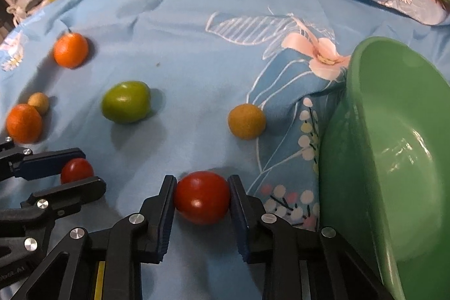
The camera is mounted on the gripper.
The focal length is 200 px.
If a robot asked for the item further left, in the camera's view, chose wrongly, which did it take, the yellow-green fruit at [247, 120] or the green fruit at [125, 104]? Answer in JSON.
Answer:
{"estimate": "the yellow-green fruit"}
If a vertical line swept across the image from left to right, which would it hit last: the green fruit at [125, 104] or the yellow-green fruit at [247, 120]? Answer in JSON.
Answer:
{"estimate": "the yellow-green fruit"}
